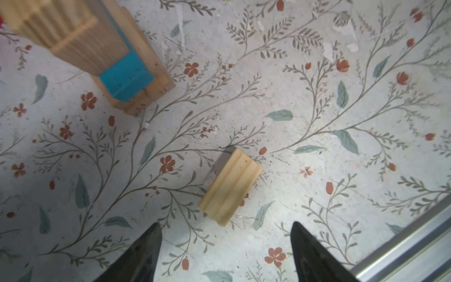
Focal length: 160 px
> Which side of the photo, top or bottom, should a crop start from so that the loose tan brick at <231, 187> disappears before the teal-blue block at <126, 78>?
bottom
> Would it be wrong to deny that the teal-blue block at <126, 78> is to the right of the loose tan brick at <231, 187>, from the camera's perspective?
no
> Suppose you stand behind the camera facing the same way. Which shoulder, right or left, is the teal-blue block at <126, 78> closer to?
left
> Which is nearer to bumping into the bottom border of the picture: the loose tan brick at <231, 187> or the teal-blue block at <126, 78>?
the loose tan brick
